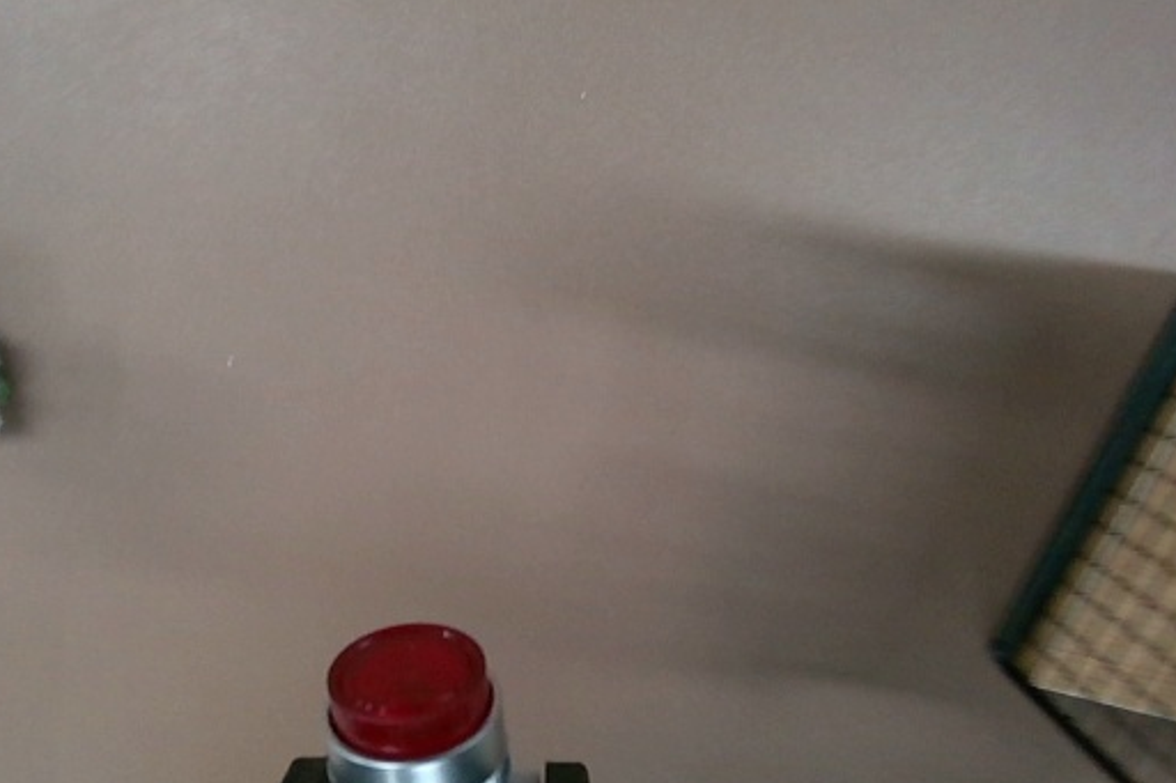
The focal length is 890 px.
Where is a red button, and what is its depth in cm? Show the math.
Location: (409, 690)
Edges: (329, 692), (492, 692)
Span in the image = 492 − 329 = 163 px
True span ≈ 2.3 cm
Distance = focal length × true span ÷ span in the image = 890 × 2.3 ÷ 163 = 12.6 cm
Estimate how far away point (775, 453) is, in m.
0.32
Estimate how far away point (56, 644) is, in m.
0.35
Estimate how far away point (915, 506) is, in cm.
33.2
